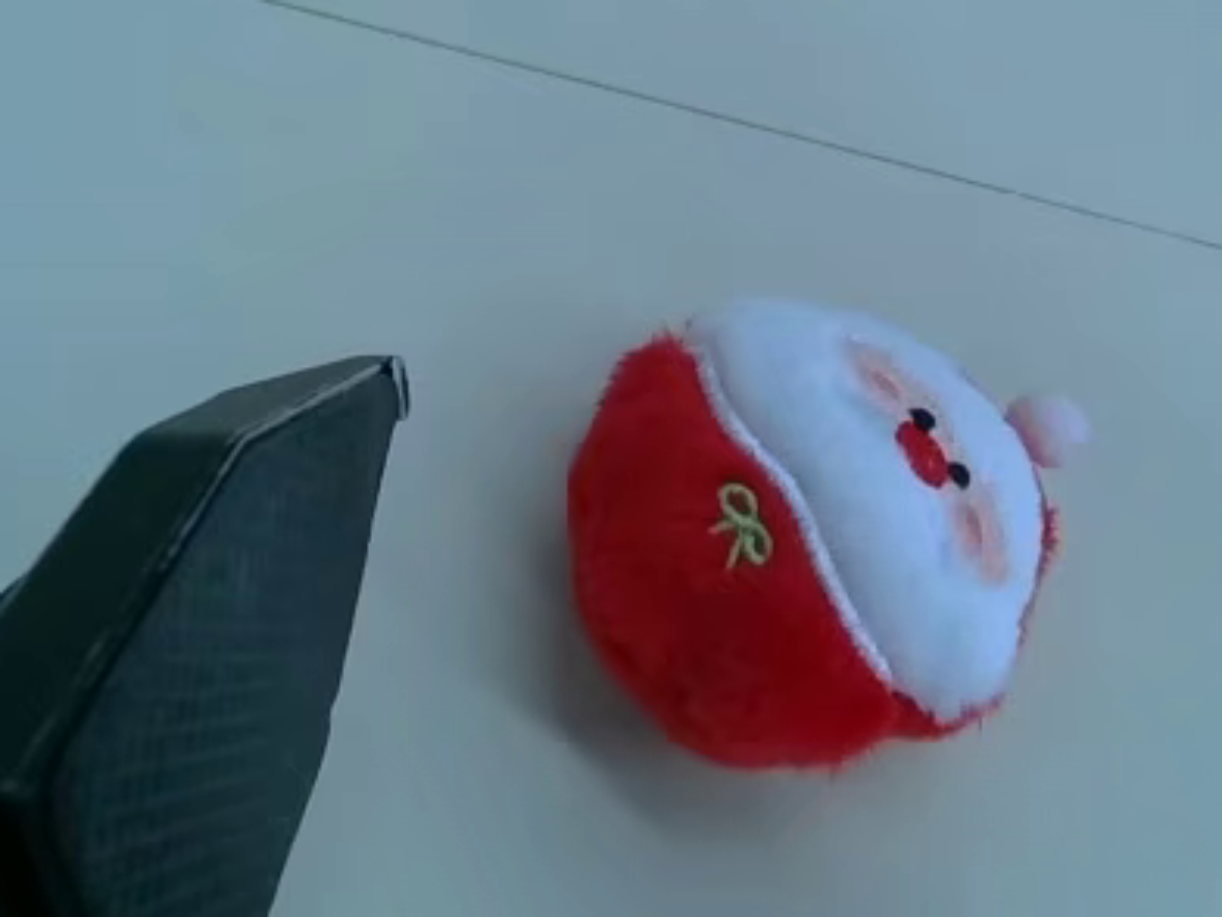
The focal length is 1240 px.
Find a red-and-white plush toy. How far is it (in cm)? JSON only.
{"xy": [818, 528], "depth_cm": 15.5}
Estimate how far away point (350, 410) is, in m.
0.091
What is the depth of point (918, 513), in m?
0.159
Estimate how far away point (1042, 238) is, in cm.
27.3
